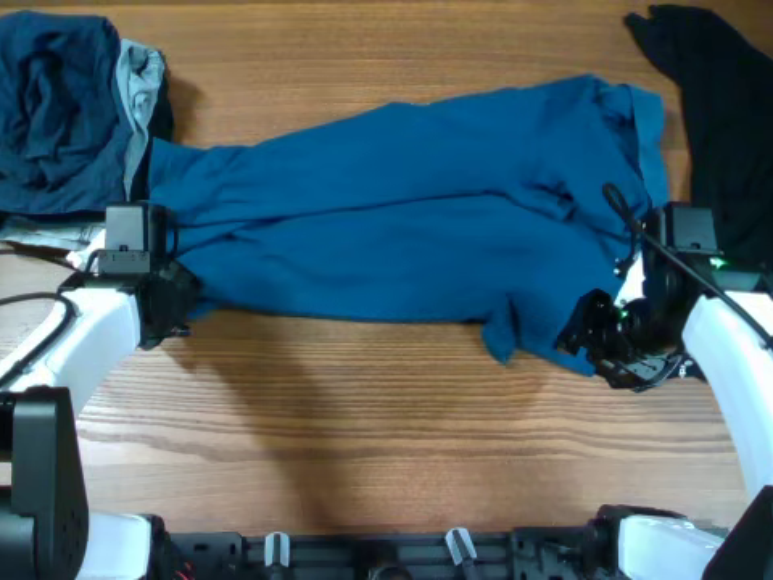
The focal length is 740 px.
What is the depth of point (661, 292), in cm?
60.3
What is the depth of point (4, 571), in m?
0.438
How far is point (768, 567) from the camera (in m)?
0.417
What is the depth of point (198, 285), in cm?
83.3
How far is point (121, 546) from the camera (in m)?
0.627
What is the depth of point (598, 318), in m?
0.750
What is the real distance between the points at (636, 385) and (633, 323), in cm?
9.1
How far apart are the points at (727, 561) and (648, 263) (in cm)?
30.2
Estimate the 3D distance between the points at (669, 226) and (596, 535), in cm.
30.1
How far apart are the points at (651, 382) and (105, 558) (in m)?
0.537
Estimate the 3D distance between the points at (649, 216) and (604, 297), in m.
0.101
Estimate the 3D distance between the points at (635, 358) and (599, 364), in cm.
4.3
